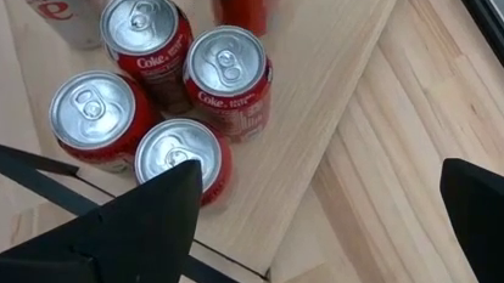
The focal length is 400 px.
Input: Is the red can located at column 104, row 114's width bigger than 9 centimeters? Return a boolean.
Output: false
